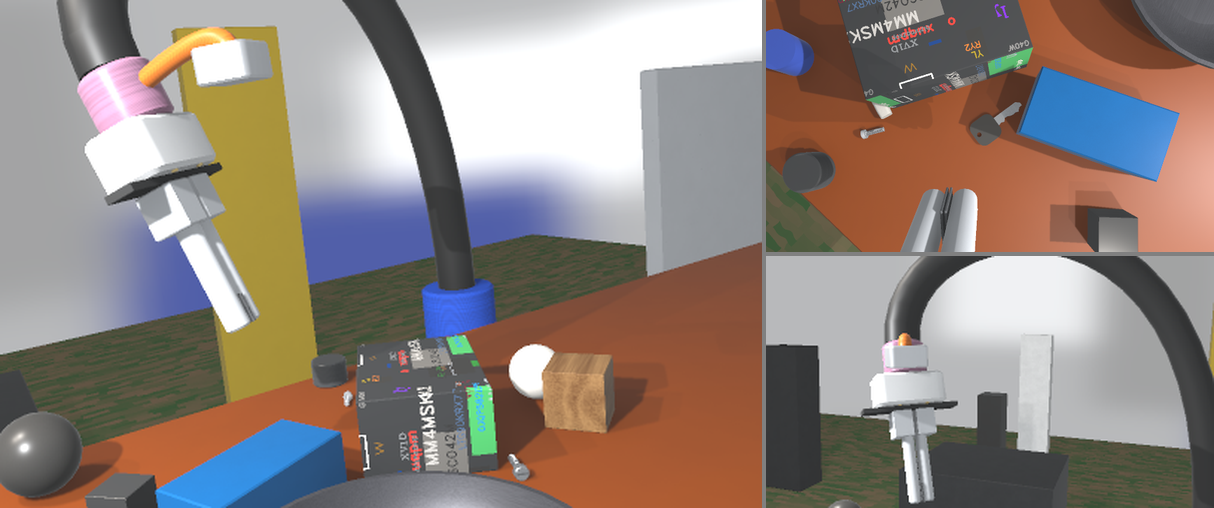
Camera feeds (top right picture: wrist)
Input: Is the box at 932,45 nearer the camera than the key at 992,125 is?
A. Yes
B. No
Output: A
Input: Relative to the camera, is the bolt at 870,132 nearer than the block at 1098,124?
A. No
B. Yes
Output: A
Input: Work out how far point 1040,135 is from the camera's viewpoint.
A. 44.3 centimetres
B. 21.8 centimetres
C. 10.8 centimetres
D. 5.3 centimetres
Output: B
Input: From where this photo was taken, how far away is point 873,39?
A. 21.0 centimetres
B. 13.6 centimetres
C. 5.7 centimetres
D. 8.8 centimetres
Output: A
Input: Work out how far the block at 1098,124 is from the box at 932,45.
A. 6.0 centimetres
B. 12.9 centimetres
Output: B
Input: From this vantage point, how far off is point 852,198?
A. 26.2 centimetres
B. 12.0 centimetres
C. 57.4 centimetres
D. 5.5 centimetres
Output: A
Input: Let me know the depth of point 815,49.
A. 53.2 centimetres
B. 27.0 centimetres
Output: B
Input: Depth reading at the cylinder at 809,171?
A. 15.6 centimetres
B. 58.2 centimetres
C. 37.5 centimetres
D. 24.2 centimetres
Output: D
